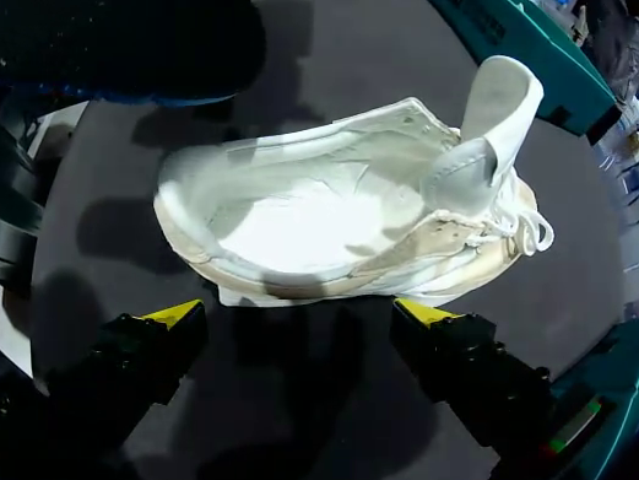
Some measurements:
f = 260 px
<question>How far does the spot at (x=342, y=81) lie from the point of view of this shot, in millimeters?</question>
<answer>It's roughly 254 mm from the lens.</answer>
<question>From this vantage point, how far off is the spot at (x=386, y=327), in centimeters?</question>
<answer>Around 19.3 cm.</answer>
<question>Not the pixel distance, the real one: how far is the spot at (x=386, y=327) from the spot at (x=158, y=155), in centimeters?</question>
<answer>26.0 cm</answer>
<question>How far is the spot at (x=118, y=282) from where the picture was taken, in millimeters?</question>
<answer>Approximately 177 mm.</answer>
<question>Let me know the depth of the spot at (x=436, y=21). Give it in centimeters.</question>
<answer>Depth: 33.8 cm.</answer>
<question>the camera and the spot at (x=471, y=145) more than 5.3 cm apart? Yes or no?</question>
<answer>Yes</answer>
